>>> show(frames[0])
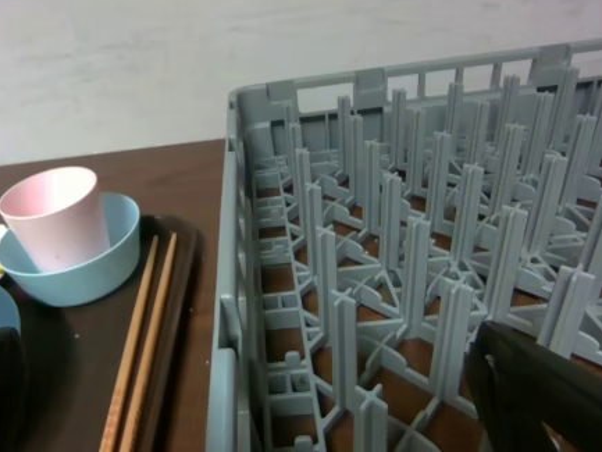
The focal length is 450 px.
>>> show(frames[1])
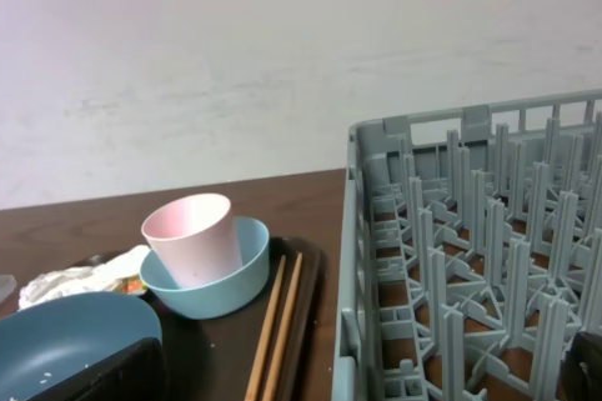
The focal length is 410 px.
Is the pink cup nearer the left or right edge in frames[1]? left
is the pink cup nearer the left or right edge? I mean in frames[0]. left
